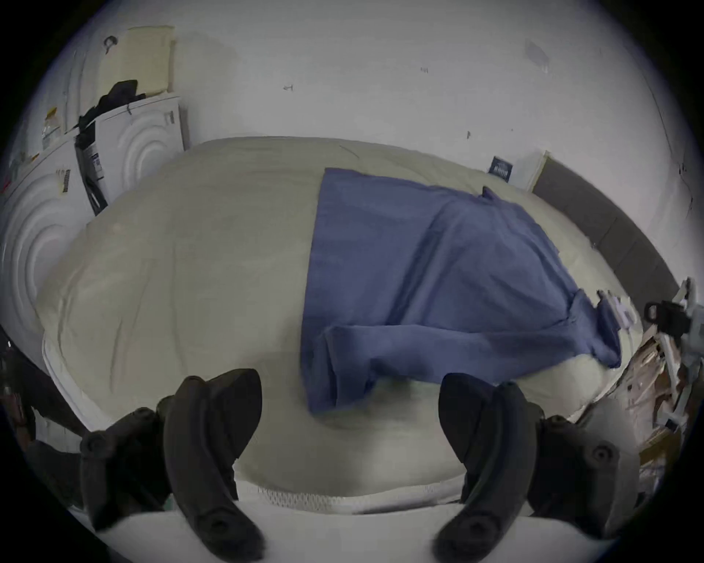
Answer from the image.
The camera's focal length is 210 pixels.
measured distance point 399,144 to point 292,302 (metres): 1.083
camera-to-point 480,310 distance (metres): 0.218
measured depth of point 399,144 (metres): 0.921
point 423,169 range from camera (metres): 0.599
